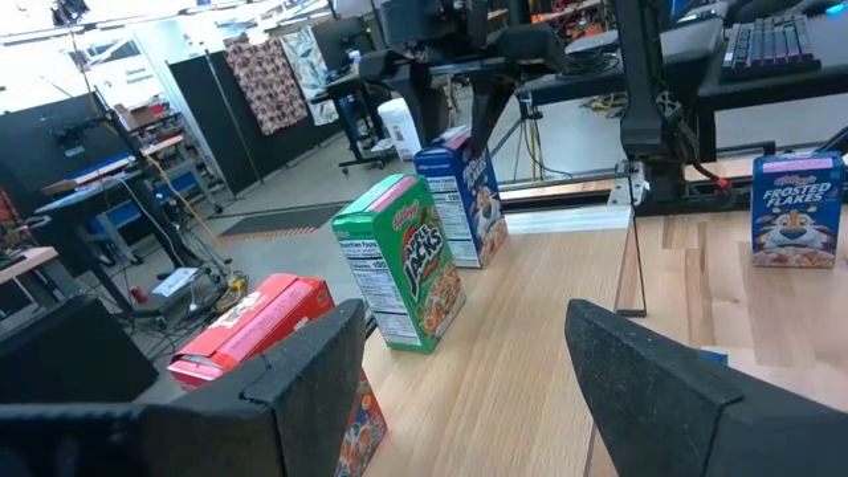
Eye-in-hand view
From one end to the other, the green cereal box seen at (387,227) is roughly one hundred twenty-eight millimetres.
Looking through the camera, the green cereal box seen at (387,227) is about two hundred ninety-five millimetres away.
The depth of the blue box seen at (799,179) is four hundred forty millimetres.
